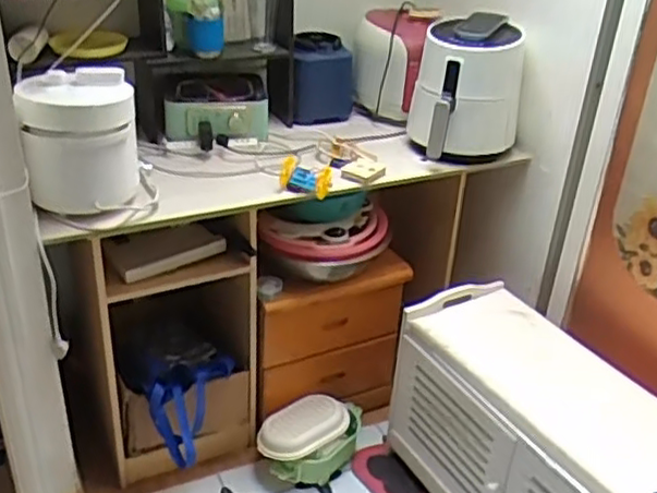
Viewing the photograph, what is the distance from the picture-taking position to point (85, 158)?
1.37 meters

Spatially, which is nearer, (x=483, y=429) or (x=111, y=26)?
(x=483, y=429)

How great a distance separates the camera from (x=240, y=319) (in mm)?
1752

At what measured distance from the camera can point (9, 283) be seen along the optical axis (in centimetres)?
136.6

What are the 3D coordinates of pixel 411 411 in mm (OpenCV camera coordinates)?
(202, 403, 1803)

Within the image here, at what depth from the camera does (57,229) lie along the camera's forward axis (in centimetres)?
144.3

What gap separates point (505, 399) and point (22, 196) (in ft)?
3.40

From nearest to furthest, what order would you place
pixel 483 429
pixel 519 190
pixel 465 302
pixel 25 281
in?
1. pixel 25 281
2. pixel 483 429
3. pixel 465 302
4. pixel 519 190

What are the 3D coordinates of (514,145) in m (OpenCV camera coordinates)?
(0.453, -0.246, 1.810)

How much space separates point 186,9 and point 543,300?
1.15 meters

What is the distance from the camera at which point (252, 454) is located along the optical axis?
188.9cm

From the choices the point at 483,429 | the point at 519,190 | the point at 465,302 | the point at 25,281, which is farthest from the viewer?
the point at 519,190

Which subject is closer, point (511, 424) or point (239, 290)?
point (511, 424)

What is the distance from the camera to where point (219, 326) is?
179.2cm

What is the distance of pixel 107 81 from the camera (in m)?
1.49

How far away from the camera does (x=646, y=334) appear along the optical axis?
178.1cm

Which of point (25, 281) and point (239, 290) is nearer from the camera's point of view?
point (25, 281)

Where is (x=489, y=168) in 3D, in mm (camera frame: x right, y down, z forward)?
(394, -191, 1818)

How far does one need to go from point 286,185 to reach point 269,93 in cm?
38.0

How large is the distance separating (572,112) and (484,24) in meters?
0.31

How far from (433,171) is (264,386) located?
2.269ft

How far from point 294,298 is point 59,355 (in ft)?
1.84

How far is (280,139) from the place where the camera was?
187.9cm
